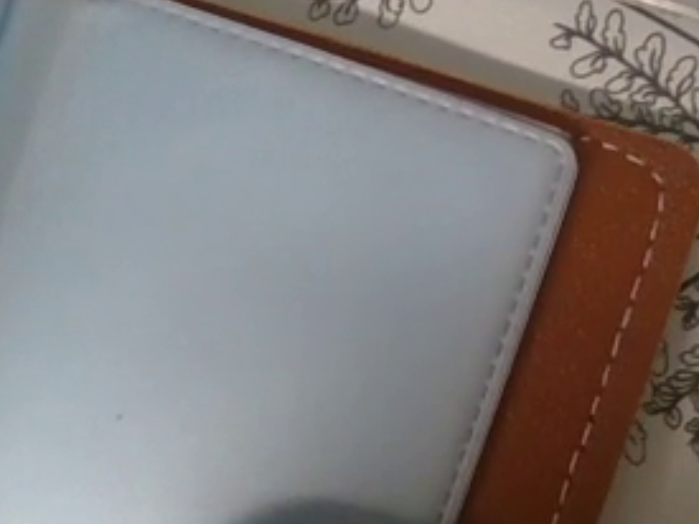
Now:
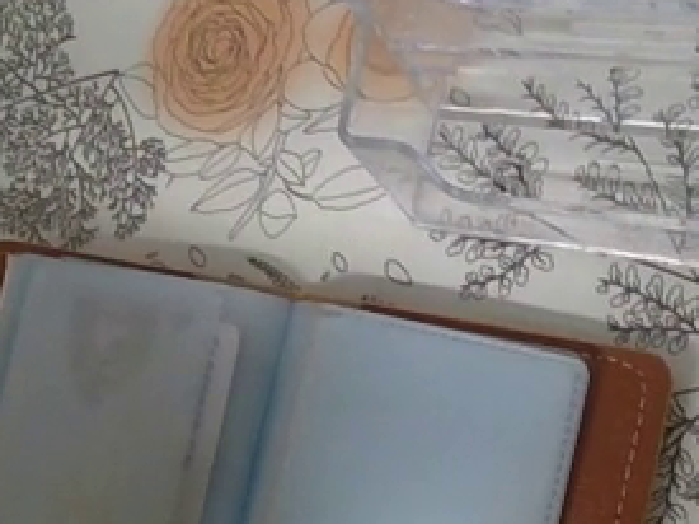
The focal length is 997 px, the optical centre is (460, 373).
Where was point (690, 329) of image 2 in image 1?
[697, 135]
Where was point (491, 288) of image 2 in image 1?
[367, 8]
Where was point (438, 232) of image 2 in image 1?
out of view
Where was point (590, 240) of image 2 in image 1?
out of view
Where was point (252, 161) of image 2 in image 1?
out of view
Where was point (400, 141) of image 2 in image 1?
out of view
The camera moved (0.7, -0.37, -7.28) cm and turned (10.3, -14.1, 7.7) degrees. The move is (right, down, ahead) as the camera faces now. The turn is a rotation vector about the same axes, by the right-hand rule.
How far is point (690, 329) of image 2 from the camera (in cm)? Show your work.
In image 1: (697, 135)
Lens distortion: small
With the camera's turn undone = (697, 135) rotated by (-10.3, 14.1, -7.7) degrees = (941, 258)
Parallax in x = 941 - 690 = 251 px
Pixels from centre = 941 - 460 = 481 px
Depth = (focal length · move right - pixels from centre · move ahead) / parallax = (997 · 0.7 - 481 · (-7.28)) / 251 = (697.9 - (-3501.68)) / 251 = 4199.58 / 251 = 16.7 cm
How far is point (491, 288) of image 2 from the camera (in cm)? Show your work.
In image 1: (367, 8)
Lens distortion: small
With the camera's turn undone = (367, 8) rotated by (-10.3, 14.1, -7.7) degrees = (578, 199)
Parallax in y = 199 - 288 = -89 px
Pixels from centre = 199 - 373 = -174 px
Depth = (focal length · move down - pixels from centre · move ahead) / parallax = (997 · (-0.37) - (-174) · (-7.28)) / (-89) = (-368.89 - 1266.72) / (-89) = -1635.61 / (-89) = 18.4 cm
